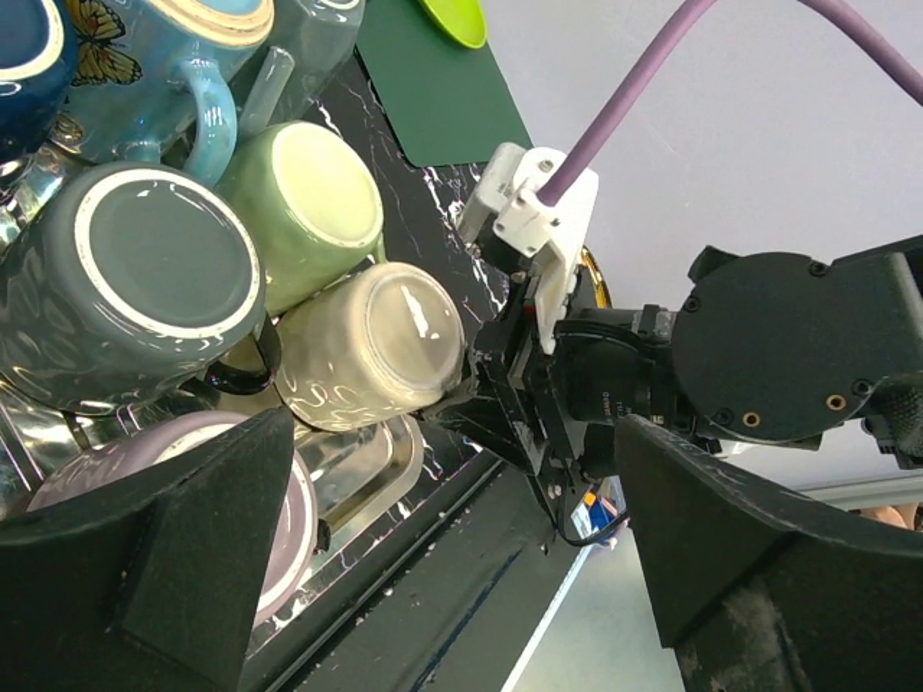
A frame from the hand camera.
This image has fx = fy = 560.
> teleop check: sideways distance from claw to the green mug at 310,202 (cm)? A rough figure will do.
8 centimetres left, approximately.
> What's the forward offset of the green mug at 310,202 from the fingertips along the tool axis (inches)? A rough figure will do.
6 inches along the approach axis.
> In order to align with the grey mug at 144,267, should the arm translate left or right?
I'd say left.
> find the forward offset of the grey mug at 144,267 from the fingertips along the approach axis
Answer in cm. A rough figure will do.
About 7 centimetres, forward only.
